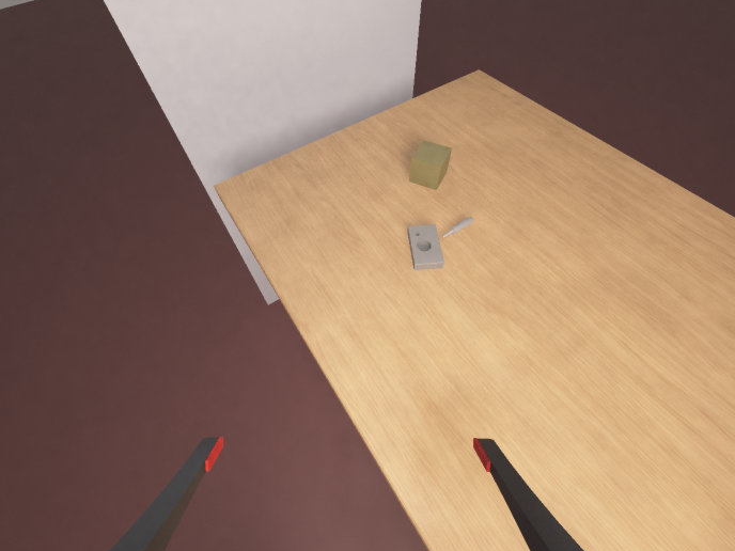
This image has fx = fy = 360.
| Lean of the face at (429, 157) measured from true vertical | 88° |
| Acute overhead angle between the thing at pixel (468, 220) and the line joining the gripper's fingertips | 34° |
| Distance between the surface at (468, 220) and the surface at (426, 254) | 0.088 m |
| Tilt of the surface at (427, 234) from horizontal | 1° |
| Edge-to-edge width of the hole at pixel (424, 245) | 0.019 m |
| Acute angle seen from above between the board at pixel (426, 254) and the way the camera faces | 2° |
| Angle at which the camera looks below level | 58° |
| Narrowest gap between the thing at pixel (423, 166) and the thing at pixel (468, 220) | 0.072 m |
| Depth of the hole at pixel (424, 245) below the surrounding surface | 0.009 m |
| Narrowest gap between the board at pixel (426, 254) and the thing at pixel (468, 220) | 0.008 m |
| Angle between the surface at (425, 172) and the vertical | 0° |
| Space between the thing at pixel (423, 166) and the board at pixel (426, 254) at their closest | 0.080 m |
